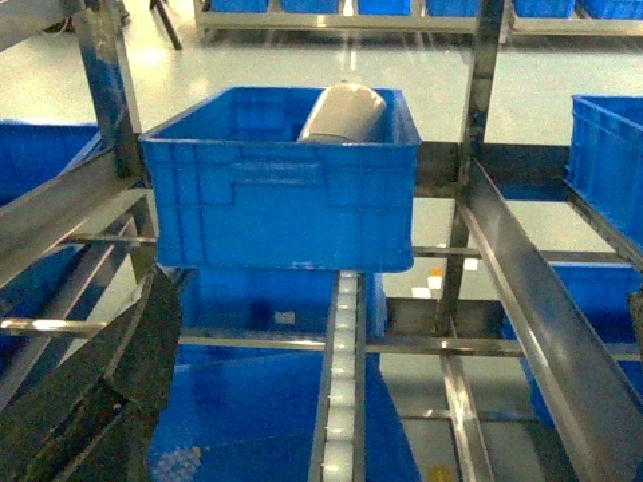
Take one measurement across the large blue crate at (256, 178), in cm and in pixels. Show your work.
Real span ~ 29.9 cm
Endpoints: (154, 177), (413, 182)
Apparent span = sqrt((413 - 154)**2 + (182 - 177)**2) = 259 px
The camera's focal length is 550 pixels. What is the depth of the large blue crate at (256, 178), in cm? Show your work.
Distance = focal length * real span / apparent span = 550 * 29.9 / 259 = 63.5 cm
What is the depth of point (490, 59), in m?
0.92
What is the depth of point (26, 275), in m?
0.84
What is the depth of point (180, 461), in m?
0.83
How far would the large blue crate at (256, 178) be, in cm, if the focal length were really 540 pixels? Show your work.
Distance = focal length * real span / apparent span = 540 * 29.9 / 259 = 62.3 cm
